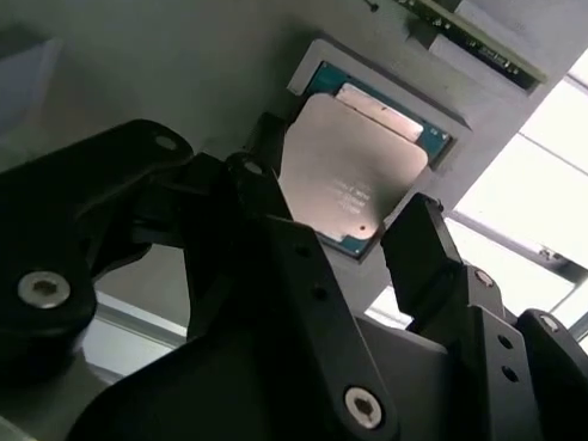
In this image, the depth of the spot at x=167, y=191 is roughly 10.3 cm.
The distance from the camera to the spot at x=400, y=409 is 7.6 cm.
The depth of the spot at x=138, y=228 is 10.2 cm.
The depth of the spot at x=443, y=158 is 14.8 cm.
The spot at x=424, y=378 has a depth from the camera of 8.5 cm.
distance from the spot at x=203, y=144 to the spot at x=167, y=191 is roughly 6.3 cm
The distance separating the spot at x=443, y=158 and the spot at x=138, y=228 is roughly 9.5 cm.
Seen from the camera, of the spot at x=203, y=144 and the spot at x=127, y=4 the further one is the spot at x=203, y=144.
